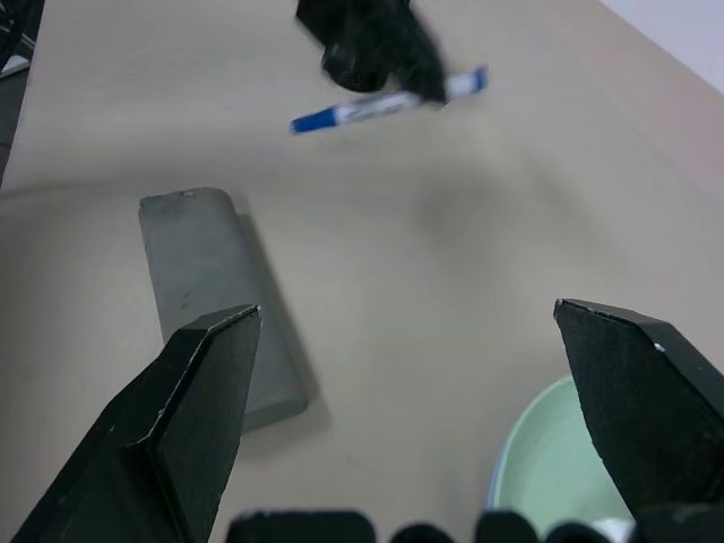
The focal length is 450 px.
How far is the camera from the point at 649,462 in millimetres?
71

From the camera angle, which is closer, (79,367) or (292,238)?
(79,367)

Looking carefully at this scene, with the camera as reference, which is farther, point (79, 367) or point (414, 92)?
point (414, 92)

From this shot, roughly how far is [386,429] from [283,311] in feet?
0.276

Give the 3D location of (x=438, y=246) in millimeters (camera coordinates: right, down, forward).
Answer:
(54, -17, 296)

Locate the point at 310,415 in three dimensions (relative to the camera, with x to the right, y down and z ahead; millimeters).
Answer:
(-22, 69, 214)

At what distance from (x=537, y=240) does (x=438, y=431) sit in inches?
6.66

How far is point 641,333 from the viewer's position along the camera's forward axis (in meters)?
0.073

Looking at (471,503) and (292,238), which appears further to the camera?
(292,238)

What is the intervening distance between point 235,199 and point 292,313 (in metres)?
0.094

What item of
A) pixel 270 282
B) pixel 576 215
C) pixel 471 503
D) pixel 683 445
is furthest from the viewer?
pixel 576 215

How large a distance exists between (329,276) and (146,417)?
208mm

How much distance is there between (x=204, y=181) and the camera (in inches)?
11.65

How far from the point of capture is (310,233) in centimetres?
28.5

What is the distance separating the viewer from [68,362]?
21.0 cm

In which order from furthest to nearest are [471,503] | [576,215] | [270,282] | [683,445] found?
[576,215] → [270,282] → [471,503] → [683,445]

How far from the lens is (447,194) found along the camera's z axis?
329 millimetres

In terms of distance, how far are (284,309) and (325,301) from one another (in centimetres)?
2.4

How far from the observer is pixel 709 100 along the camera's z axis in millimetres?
499

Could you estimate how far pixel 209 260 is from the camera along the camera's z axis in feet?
0.807

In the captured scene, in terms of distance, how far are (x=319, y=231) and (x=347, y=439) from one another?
13.2cm

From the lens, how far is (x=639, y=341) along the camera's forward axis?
73 millimetres

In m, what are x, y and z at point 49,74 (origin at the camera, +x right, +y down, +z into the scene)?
(-0.243, -0.157, 0.347)
